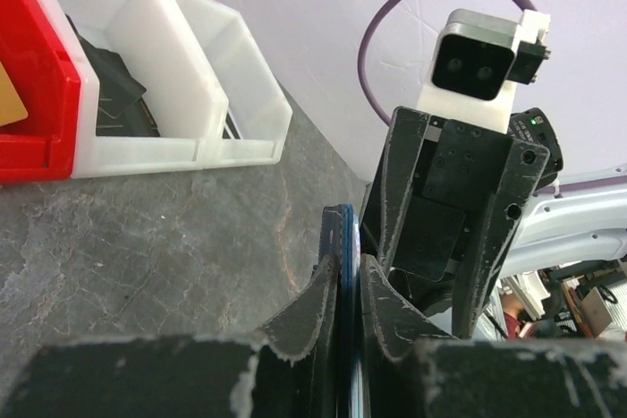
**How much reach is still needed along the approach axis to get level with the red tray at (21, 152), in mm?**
Around 94 millimeters forward.

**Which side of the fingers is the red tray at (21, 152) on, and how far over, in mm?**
Maybe 195 millimeters left.

